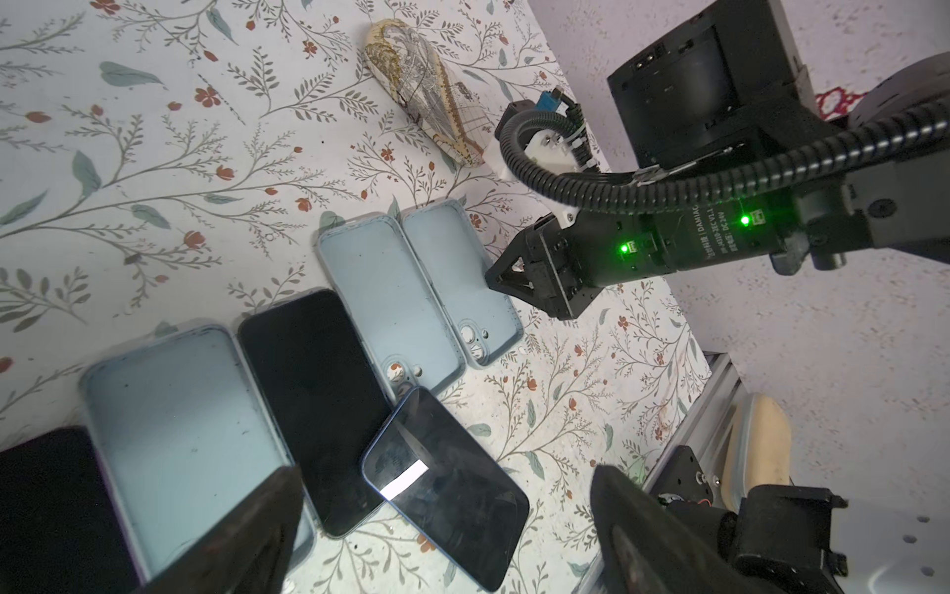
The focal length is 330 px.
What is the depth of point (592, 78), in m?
0.563
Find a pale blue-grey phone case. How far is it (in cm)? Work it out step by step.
Position in the image: (440, 231)
Endpoints: (428, 206), (501, 355)
Size in the image = √((501 − 428)² + (355 − 206)²) = 166 px
Physical size ≈ 15.2 cm
Depth = focal length × physical size / size in the image = 330 × 15.2 / 166 = 30.2 cm
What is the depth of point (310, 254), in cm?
25.7
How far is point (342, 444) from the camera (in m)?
0.227
